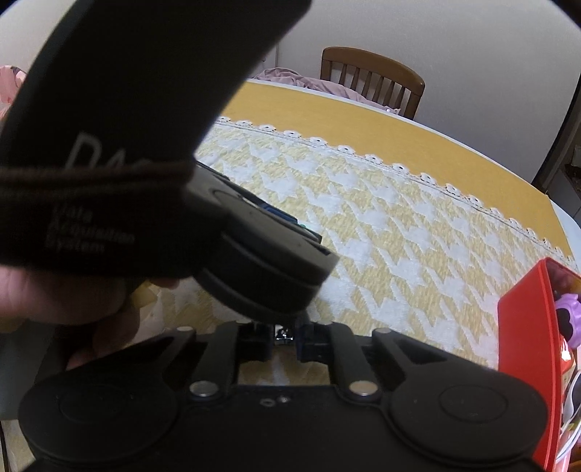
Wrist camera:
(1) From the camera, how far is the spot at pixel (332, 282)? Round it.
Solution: Roughly 19 centimeters
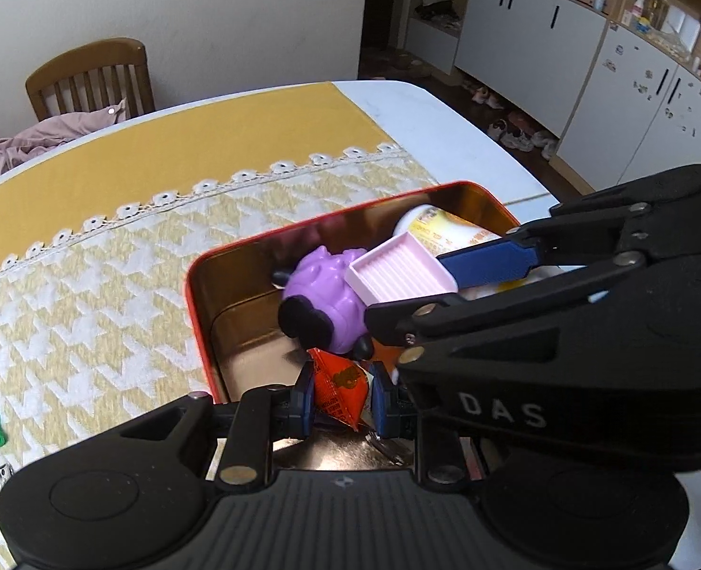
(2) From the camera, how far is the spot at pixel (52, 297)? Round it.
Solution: Roughly 20 centimeters
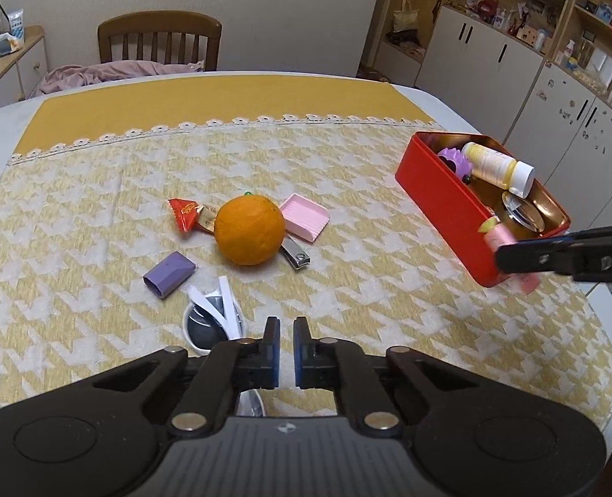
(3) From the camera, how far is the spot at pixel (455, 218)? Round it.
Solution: Roughly 31 centimeters
